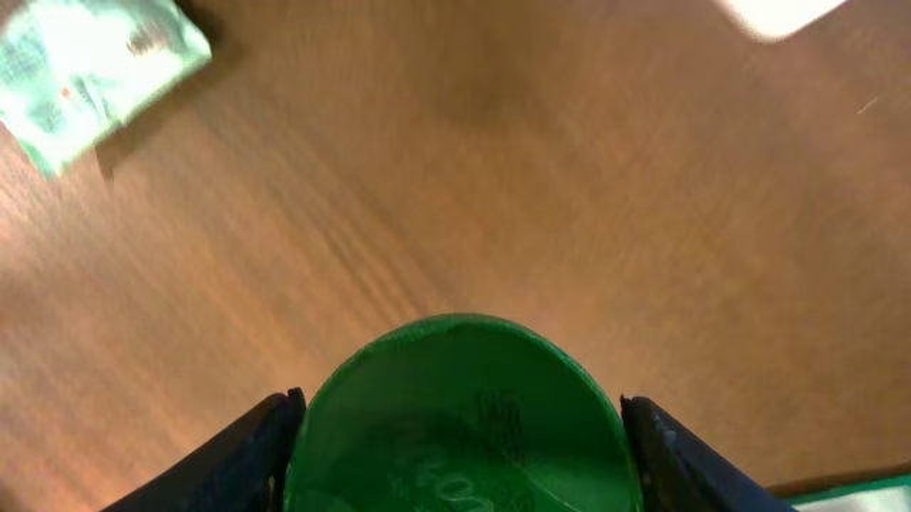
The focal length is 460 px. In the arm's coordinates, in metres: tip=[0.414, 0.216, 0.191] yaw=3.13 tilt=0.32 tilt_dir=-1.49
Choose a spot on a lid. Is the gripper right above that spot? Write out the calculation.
Lid: pixel (463, 421)
Where the gripper would land: (450, 423)
Gap right in the image ~ 0.003 m
Gap up in the image ~ 0.008 m
Image right, in the arm's axes = (cos(yaw), sin(yaw)) = (cos(3.13), sin(3.13)) = (-1.000, 0.012)
Image up, in the arm's axes = (-sin(yaw), cos(yaw)) = (-0.012, -1.000)
Move = gap right * image right + gap up * image up = 0.003 * (-1.000, 0.012) + 0.008 * (-0.012, -1.000) = (-0.003, -0.008) m
New position = tip + move = (0.414, 0.216) + (-0.003, -0.008) = (0.411, 0.208) m
Length of the move = sqrt((-0.003)**2 + (-0.008)**2) = 0.009 m
Lined up (within 0.02 m)? 0.009 < 0.02, so yes
